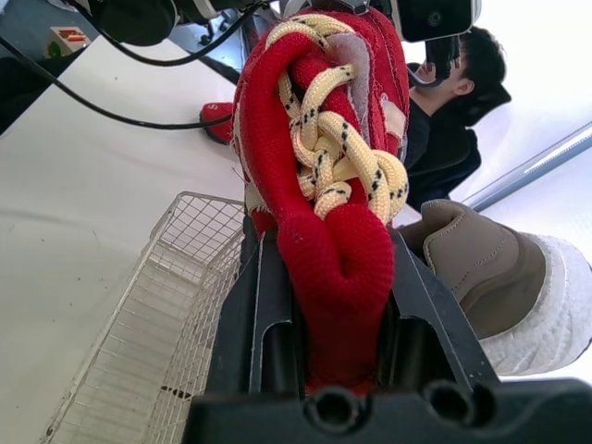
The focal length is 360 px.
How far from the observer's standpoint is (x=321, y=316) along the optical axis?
0.061 meters

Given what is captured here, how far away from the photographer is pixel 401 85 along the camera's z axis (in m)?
0.109

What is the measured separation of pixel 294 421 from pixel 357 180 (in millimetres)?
44

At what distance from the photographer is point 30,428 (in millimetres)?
250

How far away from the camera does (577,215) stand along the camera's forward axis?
0.794 m

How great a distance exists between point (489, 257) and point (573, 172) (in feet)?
2.794

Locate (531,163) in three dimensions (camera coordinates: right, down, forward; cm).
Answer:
(59.7, -14.4, 90.7)

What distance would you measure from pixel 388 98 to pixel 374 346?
2.70 inches

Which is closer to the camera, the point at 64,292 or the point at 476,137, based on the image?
the point at 64,292

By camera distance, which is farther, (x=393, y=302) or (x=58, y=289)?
(x=58, y=289)

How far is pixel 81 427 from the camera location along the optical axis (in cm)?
26.8

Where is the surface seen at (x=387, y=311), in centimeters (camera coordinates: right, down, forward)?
(1.6, 1.6, 6.4)

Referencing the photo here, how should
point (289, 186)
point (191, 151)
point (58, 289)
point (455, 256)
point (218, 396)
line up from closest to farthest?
point (218, 396), point (289, 186), point (455, 256), point (58, 289), point (191, 151)

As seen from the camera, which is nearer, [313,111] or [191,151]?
[313,111]

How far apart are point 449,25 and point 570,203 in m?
0.813

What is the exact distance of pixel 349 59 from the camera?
0.253 ft

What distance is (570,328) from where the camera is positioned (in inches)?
7.32

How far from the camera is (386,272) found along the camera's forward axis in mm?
60

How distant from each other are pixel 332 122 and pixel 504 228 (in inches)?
7.13

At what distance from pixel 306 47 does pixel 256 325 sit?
0.057 metres

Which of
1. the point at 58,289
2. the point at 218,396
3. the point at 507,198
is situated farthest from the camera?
the point at 507,198

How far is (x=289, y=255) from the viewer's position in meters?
0.062

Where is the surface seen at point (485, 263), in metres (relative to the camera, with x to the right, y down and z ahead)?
(0.098, 0.022, 0.187)
